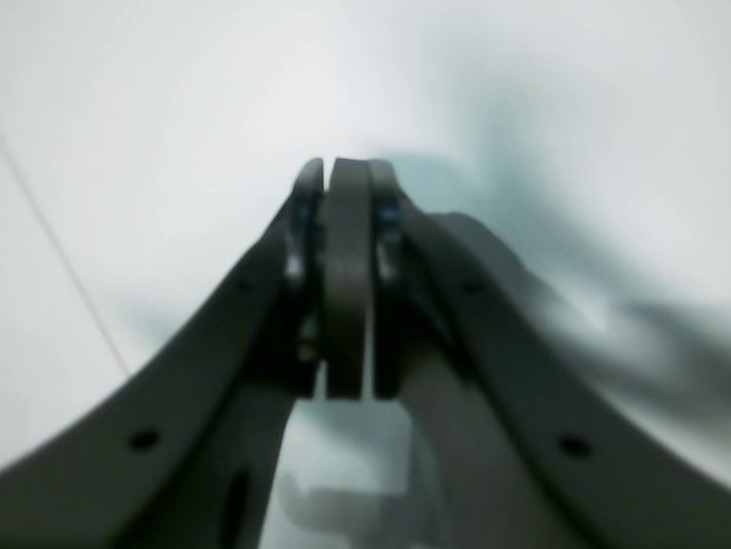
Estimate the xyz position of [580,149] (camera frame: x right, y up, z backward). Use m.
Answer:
(0.058, 0.034, -0.147)

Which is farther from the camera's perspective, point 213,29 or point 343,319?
point 213,29

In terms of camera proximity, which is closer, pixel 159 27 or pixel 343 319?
pixel 343 319

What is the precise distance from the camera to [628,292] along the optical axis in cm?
14.8

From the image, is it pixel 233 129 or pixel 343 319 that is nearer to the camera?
pixel 343 319

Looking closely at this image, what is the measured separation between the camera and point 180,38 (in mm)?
170

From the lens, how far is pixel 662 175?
0.14 meters

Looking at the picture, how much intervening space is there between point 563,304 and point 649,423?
1.49 inches

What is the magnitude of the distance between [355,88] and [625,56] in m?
0.07

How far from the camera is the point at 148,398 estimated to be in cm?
6.5

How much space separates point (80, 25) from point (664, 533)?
207mm

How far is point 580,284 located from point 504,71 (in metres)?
0.06

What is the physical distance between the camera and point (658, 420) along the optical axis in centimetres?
14.8

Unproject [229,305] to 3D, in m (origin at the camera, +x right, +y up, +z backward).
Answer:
(-0.020, -0.005, -0.081)

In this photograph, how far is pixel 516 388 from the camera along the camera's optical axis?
0.220ft

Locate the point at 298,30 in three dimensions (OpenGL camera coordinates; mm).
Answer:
(-20, 73, -160)

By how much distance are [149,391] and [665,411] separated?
136 millimetres

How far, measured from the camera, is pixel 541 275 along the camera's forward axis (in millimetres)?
152

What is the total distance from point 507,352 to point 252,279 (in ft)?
0.13

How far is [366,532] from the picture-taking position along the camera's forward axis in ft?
0.56

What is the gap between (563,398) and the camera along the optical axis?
66mm
